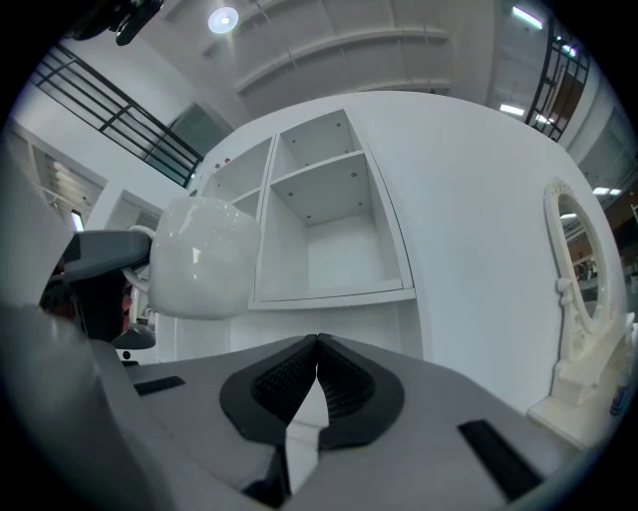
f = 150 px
distance camera the surface at column 358, row 364
a. 35 millimeters
b. 63 millimeters
-> b
Please tell me the depth of the surface at column 303, row 268 as seen from the camera.
a. 742 millimeters
b. 494 millimeters
c. 218 millimeters
d. 328 millimeters
-> b
how far away is the surface at column 377, row 254 from the camera in this shot
a. 239 millimeters
b. 463 millimeters
-> b
What depth does the camera see the surface at column 438, row 219 at?
a. 726 millimeters
b. 415 millimeters
-> b
Looking at this photo, what's the depth of the surface at column 348, row 326?
a. 2499 millimeters
b. 438 millimeters
c. 1399 millimeters
d. 783 millimeters
-> b
Does the surface at column 325, row 181 lie farther from the camera than the surface at column 322, row 228?
a. No
b. Yes
-> a
How far do you reckon the surface at column 325, row 181 is from the surface at column 358, row 364?
a. 228 millimeters
b. 409 millimeters
-> b
